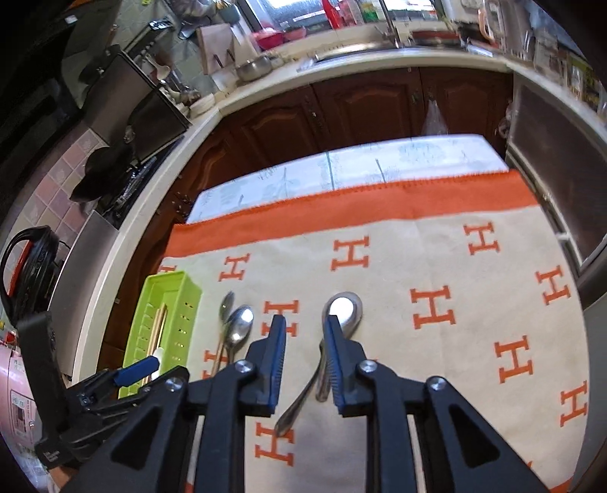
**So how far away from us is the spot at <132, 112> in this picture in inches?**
Roughly 16.3 in.

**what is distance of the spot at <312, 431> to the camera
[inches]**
Roughly 7.4 in.

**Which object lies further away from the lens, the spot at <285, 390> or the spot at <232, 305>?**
The spot at <232, 305>.

